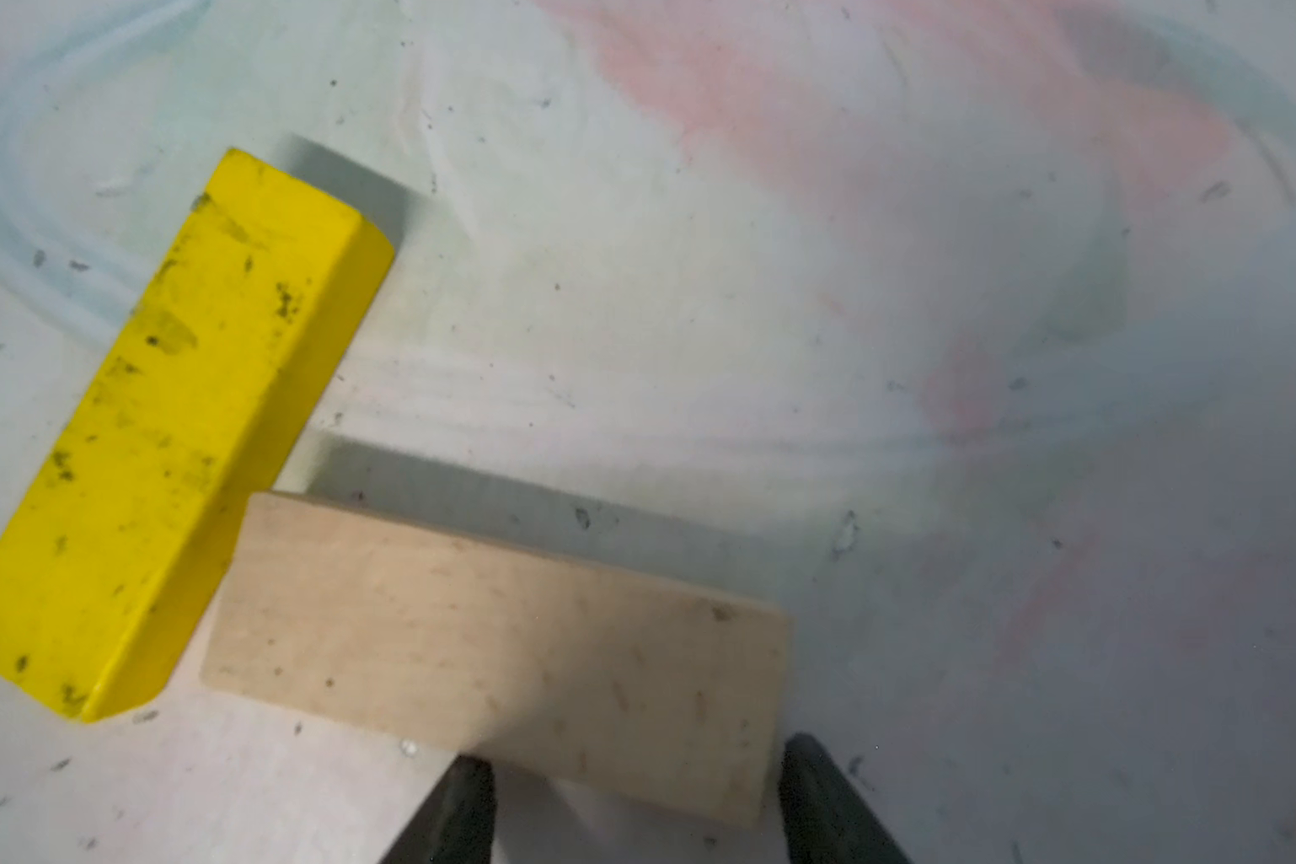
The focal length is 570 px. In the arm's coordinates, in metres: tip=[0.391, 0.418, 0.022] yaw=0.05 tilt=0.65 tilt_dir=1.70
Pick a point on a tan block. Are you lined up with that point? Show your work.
Tan block: at (498, 642)
Going straight down, the gripper lands at: (624, 761)
Offset right in the picture ≈ -0.018 m
Offset up in the picture ≈ 0.019 m
Picture right, in the arm's axes = (cos(yaw), sin(yaw)) = (cos(0.05), sin(0.05)) = (0.999, 0.050)
Picture up, in the arm's axes = (-sin(yaw), cos(yaw)) = (-0.050, 0.999)
Move = offset right × picture right + offset up × picture up = -0.018 × (0.999, 0.050) + 0.019 × (-0.050, 0.999) = (-0.019, 0.018) m
New position = tip + move = (0.391, 0.418) + (-0.019, 0.018) = (0.372, 0.436) m
Length of the move = √((-0.019)² + 0.018²) = 0.026 m
Lined up (within 0.02 m)? 0.026 ≥ 0.02, so no
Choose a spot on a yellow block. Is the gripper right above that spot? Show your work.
Yellow block: at (174, 440)
Going straight down, the gripper lands at: (624, 761)
Offset right in the picture ≈ -0.078 m
Offset up in the picture ≈ 0.049 m
Picture right, in the arm's axes = (cos(yaw), sin(yaw)) = (cos(0.05), sin(0.05)) = (0.999, 0.050)
Picture up, in the arm's axes = (-sin(yaw), cos(yaw)) = (-0.050, 0.999)
Move = offset right × picture right + offset up × picture up = -0.078 × (0.999, 0.050) + 0.049 × (-0.050, 0.999) = (-0.080, 0.045) m
New position = tip + move = (0.391, 0.418) + (-0.080, 0.045) = (0.311, 0.463) m
Length of the move = √((-0.080)² + 0.045²) = 0.092 m
Lined up (within 0.02 m)? 0.092 ≥ 0.02, so no
